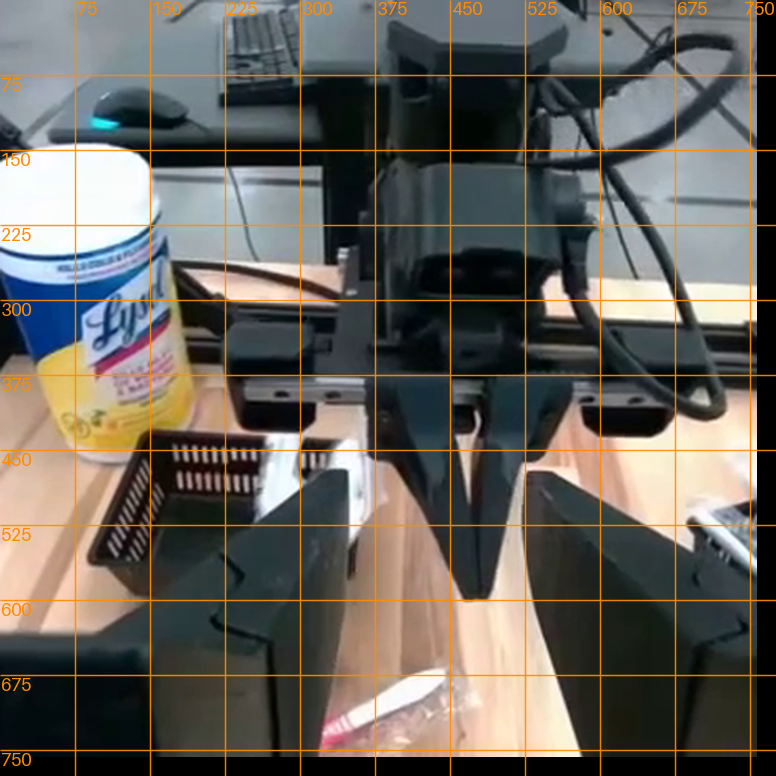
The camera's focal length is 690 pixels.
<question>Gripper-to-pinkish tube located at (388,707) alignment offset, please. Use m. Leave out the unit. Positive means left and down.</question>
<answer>(0.003, 0.245)</answer>
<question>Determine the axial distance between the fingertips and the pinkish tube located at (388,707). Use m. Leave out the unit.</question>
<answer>0.193</answer>
